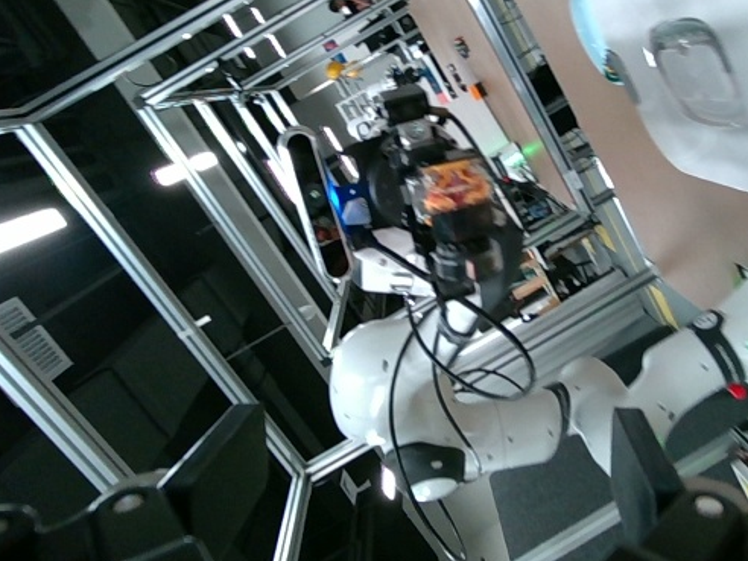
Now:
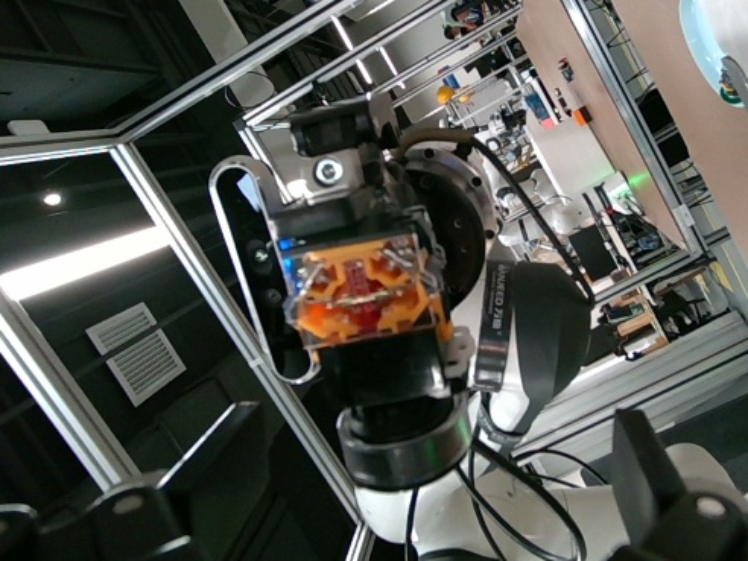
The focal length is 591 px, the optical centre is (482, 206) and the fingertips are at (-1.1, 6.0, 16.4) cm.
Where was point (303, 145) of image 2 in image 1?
[391, 117]
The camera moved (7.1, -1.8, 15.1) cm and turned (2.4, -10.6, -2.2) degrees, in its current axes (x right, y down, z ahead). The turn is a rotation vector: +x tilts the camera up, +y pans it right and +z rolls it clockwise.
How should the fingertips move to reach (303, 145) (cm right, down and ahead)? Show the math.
Match in image 1: (391, 117)
Lens distortion: small
Corrected for the turn = (391, 117) rotated by (-2.4, 10.6, 2.2) degrees = (504, 142)
Parallax in x = 504 - 303 = 201 px
Pixels from centre = 504 - 482 = 22 px
Depth = (focal length · move right - pixels from centre · move ahead) / parallax = (591 · 7.1 - 22 · 15.1) / 201 = (4196.1 - 332.2) / 201 = 3863.9 / 201 = 19.2 cm
Right of the camera = (x - centre x) · depth / focal length = (303 - 482) · 19.2 / 591 = -5.8 cm
Down from the camera = (y - centre y) · depth / focal length = (145 - 206) · 19.2 / 591 = -2.0 cm
From the fingertips = (right, down, depth) - fingertips = (-5.8, -2.0, 19.2) - (-1.1, 6.0, 16.4) = (-4.7, -8.0, 2.8) cm
Would the fingertips close on that exact spot? no
